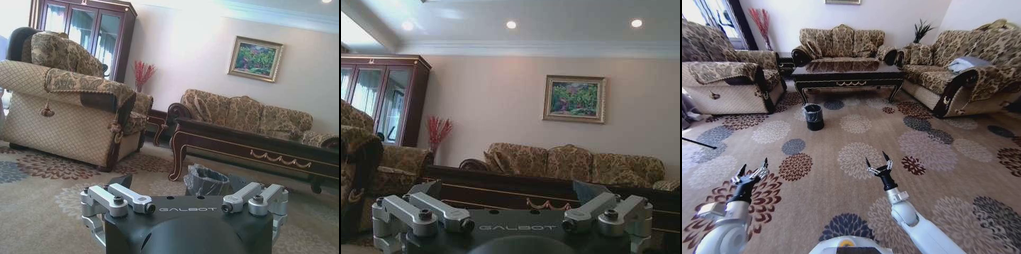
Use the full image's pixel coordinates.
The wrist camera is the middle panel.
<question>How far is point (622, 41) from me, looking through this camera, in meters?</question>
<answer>3.848 m</answer>
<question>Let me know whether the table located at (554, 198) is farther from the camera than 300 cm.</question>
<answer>no</answer>
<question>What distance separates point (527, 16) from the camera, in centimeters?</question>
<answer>347.1 cm</answer>
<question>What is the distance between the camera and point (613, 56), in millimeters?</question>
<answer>3874 mm</answer>
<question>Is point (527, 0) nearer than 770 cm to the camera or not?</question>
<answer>yes</answer>
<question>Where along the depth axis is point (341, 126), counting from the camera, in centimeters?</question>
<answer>152.4 cm</answer>
